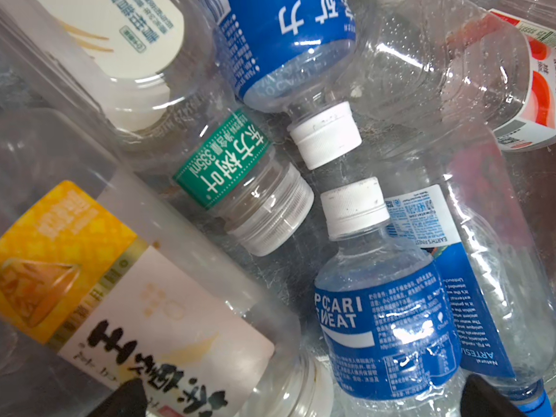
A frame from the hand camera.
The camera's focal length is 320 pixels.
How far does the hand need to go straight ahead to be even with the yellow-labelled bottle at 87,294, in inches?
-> 0.4 inches
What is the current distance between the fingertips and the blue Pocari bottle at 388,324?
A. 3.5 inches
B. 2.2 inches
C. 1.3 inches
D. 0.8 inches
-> B.
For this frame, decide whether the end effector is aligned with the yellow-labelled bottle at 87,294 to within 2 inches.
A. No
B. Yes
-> A.
